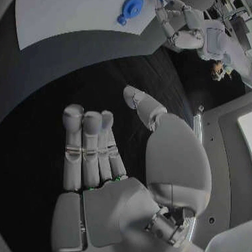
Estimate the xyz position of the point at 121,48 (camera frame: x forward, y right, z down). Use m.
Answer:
(0.323, -0.022, -0.265)

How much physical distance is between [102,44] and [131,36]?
0.446 feet

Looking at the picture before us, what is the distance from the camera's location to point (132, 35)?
28.1 centimetres

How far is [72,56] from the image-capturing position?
188mm

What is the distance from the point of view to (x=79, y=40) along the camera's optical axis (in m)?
0.16

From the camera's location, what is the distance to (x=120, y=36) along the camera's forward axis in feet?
0.82

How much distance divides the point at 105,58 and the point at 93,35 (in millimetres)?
147

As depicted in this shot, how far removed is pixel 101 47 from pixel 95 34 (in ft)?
0.21

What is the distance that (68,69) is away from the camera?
8.55 inches

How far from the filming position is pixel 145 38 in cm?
36.3

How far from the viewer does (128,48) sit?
1.178ft

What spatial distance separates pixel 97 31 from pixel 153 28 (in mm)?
294

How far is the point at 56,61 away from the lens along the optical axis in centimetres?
15.7

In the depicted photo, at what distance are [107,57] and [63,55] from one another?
0.648ft

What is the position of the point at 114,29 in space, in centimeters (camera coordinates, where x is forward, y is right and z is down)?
(19.9, -3.5, -22.5)

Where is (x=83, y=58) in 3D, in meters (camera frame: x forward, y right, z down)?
(0.230, -0.133, -0.171)

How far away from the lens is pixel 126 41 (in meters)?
0.30

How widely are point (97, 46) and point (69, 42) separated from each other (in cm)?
9.9
